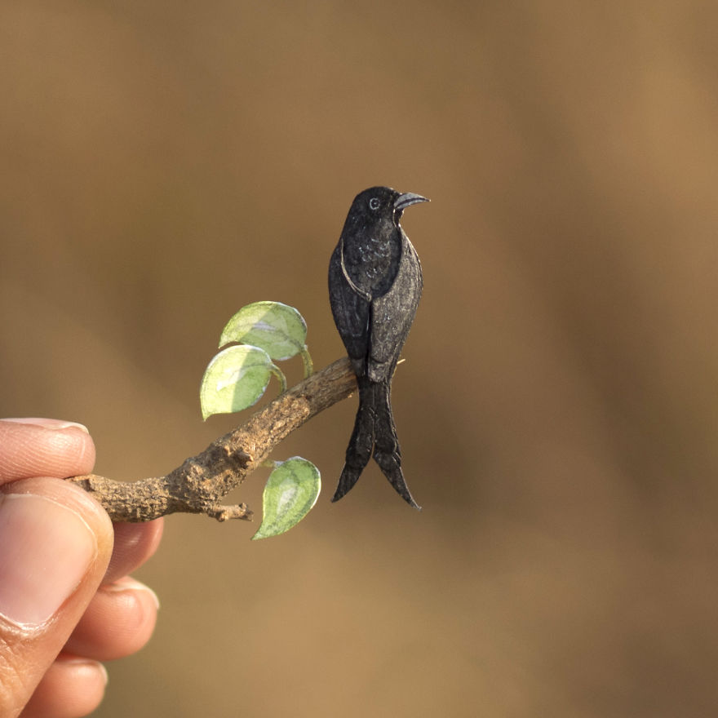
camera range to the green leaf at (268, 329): 17.0 centimeters
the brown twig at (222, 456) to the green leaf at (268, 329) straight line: 2.3 centimeters
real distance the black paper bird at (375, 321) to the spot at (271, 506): 3.6 centimeters
